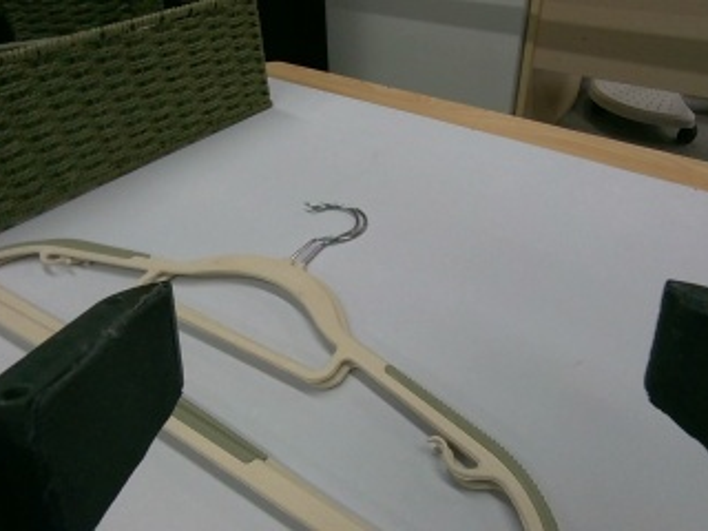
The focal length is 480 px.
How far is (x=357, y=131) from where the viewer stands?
48.8 cm

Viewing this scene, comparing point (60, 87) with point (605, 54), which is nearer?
point (60, 87)

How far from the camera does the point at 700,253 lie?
311 millimetres

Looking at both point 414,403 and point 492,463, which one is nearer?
point 492,463

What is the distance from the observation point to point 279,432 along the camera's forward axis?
235 mm

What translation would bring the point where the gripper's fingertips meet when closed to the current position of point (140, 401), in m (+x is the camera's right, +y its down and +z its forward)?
(-0.045, 0.015, -0.037)

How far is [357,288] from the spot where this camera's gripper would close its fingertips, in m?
0.20

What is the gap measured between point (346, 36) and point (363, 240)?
1.54m

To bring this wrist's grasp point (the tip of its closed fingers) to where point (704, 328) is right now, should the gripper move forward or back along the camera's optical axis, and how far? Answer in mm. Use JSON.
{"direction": "back", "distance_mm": 32}

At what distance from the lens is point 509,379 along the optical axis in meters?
0.25

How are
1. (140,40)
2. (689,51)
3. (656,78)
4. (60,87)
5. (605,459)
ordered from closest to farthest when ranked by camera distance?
(605,459) < (60,87) < (140,40) < (689,51) < (656,78)

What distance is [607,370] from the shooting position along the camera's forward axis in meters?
0.25

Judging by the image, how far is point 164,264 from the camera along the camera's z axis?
0.34 metres

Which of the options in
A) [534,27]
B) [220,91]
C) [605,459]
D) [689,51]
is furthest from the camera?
[534,27]

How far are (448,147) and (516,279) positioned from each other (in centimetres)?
18.7

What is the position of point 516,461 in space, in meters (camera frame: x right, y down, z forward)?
(0.073, 0.088, 0.214)

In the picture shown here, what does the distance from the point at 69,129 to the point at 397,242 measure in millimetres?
285

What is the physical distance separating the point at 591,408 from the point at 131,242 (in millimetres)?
327

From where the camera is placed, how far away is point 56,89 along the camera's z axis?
38.1cm

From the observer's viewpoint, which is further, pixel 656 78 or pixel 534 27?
pixel 534 27

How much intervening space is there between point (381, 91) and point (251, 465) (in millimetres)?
504

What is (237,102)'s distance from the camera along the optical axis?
0.51 m

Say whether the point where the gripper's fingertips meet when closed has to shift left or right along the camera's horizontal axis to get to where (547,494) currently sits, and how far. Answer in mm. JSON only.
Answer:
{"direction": "right", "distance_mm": 70}

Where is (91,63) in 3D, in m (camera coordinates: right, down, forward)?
(-0.212, -0.164, 0.393)

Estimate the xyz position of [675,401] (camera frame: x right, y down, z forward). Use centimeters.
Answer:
(6.0, 2.5, 8.7)

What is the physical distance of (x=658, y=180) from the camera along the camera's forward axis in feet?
1.25

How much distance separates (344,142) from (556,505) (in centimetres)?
36.2
